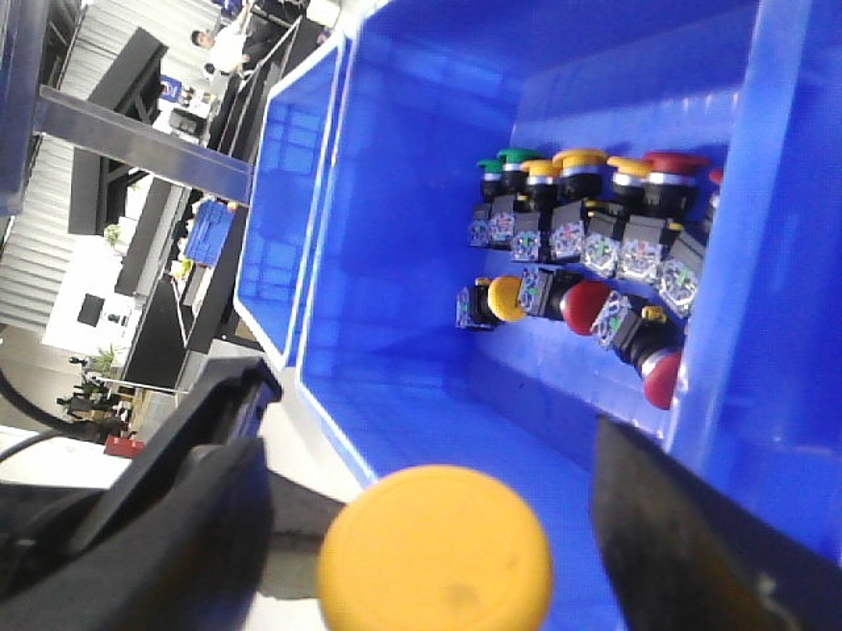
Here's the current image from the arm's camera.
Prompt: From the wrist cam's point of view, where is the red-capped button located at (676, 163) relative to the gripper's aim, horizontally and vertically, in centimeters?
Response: Translate 14.3 centimetres right and 1.6 centimetres up.

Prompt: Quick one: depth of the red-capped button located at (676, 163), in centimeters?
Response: The depth is 36.3 centimetres.

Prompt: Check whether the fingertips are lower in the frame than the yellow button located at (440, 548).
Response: No.

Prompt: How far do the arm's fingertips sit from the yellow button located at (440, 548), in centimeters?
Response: About 2.1 centimetres.

